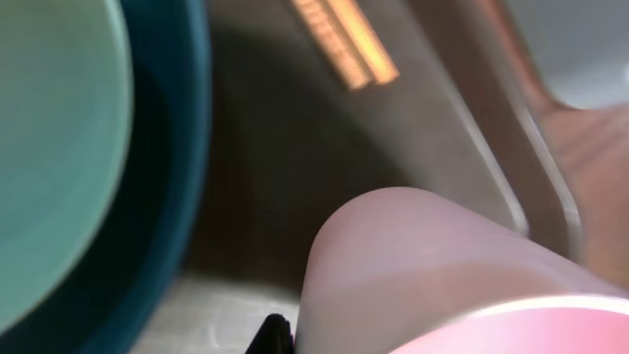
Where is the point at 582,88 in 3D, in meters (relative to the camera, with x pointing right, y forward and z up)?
(0.100, 0.156, 0.033)

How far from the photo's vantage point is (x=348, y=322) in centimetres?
7.1

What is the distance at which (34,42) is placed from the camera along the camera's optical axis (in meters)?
0.113

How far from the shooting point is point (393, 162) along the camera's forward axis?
147 millimetres

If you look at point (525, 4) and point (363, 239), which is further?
point (525, 4)

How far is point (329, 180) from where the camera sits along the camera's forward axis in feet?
0.463

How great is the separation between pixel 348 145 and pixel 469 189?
53mm

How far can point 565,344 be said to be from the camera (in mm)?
100

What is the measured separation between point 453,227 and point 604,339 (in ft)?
0.135

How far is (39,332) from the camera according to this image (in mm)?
111

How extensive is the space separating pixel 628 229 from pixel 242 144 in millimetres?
174

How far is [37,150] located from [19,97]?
0.053 feet

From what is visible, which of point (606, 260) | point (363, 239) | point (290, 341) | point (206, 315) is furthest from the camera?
point (606, 260)

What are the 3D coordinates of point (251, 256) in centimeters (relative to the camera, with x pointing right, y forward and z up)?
(-2.1, 13.5, -2.7)

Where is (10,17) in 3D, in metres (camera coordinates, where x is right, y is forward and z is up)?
(-0.087, 0.111, 0.046)

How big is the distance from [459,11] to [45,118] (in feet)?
0.468

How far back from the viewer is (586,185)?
17.4 centimetres

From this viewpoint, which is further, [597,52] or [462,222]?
[597,52]

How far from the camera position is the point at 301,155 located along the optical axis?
138 mm

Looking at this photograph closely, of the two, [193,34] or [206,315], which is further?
[206,315]

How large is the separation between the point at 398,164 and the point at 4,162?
12.7 cm

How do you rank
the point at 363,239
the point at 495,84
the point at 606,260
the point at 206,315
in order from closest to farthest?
the point at 363,239 < the point at 206,315 < the point at 495,84 < the point at 606,260

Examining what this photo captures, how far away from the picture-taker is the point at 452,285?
0.220 feet
